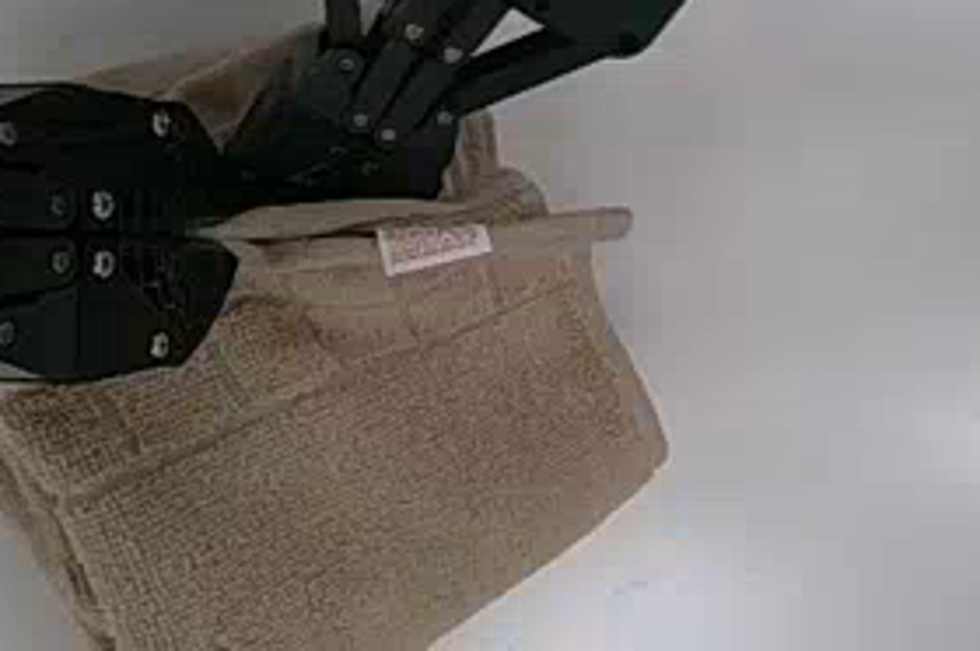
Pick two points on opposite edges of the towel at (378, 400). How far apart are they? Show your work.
True span ≈ 19.1 cm
Edges: (67, 597), (590, 266)
Span in the image = √((590 − 67)² + (597 − 266)²) = 619 px
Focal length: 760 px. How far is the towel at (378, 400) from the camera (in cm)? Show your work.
Distance from the camera = focal length × true span / span in the image = 760 × 19.1 / 619 = 23.5 cm
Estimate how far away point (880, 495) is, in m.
0.409
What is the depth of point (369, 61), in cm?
19.0
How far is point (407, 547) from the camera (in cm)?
23.3
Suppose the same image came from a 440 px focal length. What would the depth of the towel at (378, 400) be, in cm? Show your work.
Distance from the camera = focal length × true span / span in the image = 440 × 19.1 / 619 = 13.6 cm
